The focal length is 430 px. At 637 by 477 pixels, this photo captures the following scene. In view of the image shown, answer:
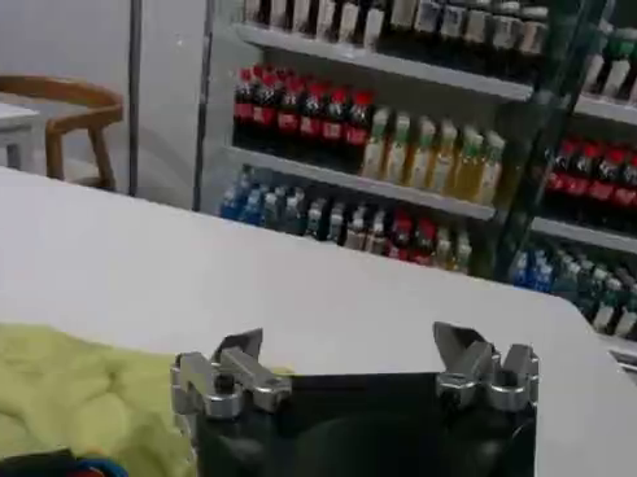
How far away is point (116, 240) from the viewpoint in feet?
1.841

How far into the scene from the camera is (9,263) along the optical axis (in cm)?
47.3

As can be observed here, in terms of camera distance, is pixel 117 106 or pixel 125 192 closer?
pixel 117 106

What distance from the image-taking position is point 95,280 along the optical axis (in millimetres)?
470

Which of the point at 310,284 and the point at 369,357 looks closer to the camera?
the point at 369,357

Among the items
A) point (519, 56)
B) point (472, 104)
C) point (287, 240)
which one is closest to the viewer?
point (287, 240)

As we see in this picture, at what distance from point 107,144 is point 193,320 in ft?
6.518

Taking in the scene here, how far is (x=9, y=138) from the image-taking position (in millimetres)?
1062

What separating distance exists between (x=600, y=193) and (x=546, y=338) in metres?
0.950

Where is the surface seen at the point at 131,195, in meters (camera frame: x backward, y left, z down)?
(-2.174, 0.922, -0.214)

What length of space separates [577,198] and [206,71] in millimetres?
1165

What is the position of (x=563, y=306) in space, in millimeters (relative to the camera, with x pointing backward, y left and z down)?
(-602, -357, 99)

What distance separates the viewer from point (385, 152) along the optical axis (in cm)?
132.6

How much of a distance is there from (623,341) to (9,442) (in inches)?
61.90

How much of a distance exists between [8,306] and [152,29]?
1.824 metres

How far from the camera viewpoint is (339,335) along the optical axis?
1.474 feet

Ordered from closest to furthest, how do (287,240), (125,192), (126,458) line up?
(126,458) < (287,240) < (125,192)

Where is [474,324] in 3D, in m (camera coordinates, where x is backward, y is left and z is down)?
(-0.514, -0.191, 0.105)

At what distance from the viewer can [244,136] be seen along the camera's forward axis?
142.2 cm

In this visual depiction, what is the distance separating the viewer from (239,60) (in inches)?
72.75

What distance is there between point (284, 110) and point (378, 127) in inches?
11.51

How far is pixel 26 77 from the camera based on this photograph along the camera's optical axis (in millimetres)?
1772

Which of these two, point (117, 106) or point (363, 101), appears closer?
point (363, 101)
